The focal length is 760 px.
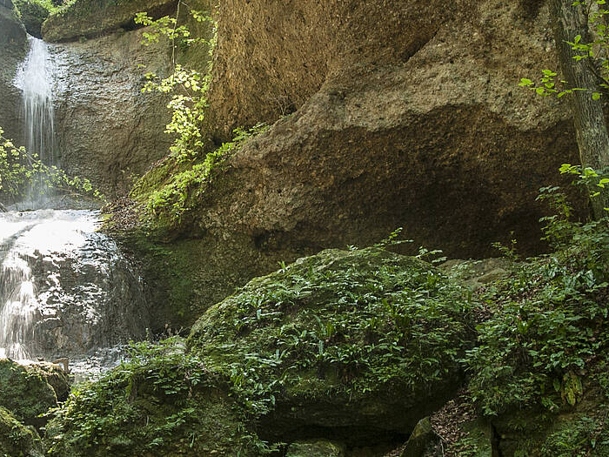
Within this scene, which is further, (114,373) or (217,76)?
(217,76)

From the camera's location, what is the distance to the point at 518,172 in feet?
29.9

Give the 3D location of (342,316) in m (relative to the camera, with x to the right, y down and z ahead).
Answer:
(0.29, 0.74, 6.50)

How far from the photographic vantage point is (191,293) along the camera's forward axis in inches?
460

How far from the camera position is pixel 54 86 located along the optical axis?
18912 mm

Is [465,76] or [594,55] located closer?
[594,55]

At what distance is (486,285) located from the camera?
25.6ft

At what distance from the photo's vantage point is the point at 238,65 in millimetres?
11338

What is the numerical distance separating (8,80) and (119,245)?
888 cm

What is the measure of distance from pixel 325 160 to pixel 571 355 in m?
5.10

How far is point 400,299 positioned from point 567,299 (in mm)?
1367

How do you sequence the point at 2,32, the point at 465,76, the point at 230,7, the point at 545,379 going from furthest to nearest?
the point at 2,32, the point at 230,7, the point at 465,76, the point at 545,379

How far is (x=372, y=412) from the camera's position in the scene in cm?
590

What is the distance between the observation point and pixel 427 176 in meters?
9.63

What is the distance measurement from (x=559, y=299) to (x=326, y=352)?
174 cm

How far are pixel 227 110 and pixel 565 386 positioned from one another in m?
7.61

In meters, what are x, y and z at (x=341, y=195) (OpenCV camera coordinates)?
(0.44, -0.43, 10.19)

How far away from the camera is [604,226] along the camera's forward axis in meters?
5.99

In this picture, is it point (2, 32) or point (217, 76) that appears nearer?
point (217, 76)

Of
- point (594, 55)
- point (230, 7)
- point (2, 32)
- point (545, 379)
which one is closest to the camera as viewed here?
point (545, 379)

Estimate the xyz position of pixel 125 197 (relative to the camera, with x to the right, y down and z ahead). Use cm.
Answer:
(-372, -65, 1545)

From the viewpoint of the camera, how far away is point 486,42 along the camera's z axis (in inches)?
344

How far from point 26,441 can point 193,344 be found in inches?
65.6
